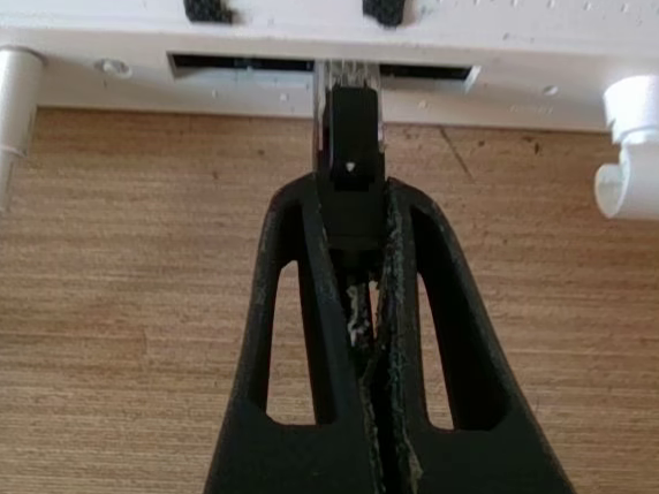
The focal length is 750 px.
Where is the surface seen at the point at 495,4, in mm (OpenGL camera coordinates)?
(31, 45, -139)

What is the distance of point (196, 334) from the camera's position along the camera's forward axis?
0.524 ft

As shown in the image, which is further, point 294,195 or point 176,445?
point 176,445

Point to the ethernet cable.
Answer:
[349,137]

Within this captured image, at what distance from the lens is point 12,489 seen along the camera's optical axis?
0.491 ft

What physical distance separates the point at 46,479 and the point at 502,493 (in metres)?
0.107

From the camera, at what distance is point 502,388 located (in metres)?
0.095

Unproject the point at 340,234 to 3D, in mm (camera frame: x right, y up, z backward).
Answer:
(2, 2, -123)

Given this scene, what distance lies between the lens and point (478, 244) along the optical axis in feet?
0.554

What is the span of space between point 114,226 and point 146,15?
0.050m

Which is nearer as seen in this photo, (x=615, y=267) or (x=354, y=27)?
(x=354, y=27)

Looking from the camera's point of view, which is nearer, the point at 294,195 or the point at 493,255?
the point at 294,195

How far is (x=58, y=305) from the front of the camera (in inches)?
6.28

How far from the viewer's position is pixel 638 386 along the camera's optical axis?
0.534ft

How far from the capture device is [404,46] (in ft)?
0.458

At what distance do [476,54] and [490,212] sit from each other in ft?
0.136

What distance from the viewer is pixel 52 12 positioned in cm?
13.4

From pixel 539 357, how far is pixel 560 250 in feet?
0.081
